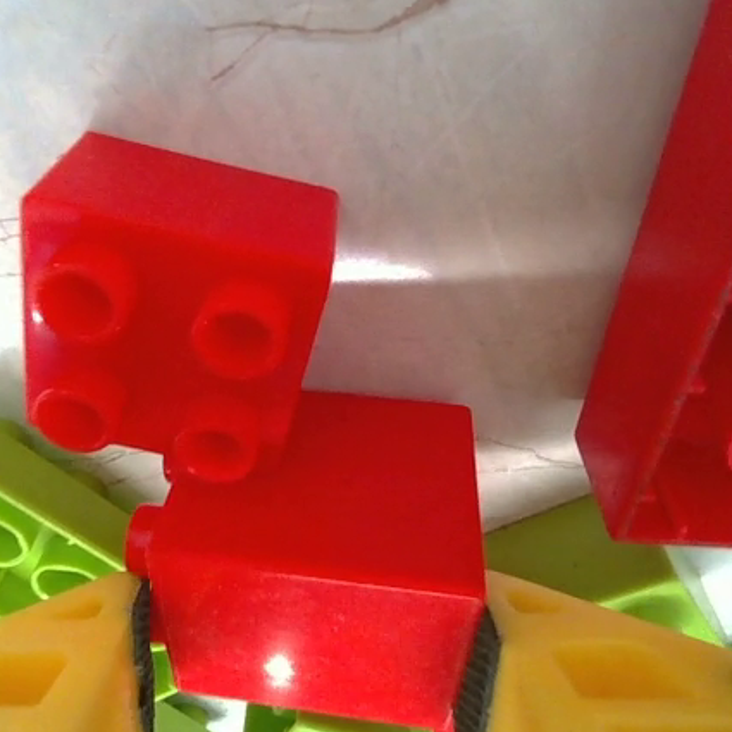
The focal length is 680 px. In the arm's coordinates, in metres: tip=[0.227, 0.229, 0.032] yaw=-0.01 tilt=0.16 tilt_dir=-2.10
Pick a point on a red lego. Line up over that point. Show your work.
Red lego: pixel (319, 533)
Spot straight below the gripper: (304, 608)
Gap right in the image ≈ 0.002 m
Gap up in the image ≈ 0.018 m
Image right, in the arm's axes = (cos(yaw), sin(yaw)) = (cos(-0.01), sin(-0.01)) = (1.000, -0.010)
Image up, in the arm's axes = (-sin(yaw), cos(yaw)) = (0.010, 1.000)
Move = gap right × image right + gap up × image up = 0.002 × (1.000, -0.010) + 0.018 × (0.010, 1.000) = (0.002, 0.018) m
Goal = tip + move = (0.227, 0.229) + (0.002, 0.018) = (0.229, 0.247) m
Length of the move = √(0.002² + 0.018²) = 0.018 m
Already lined up (within 0.02 m)? 0.018 < 0.02, so yes
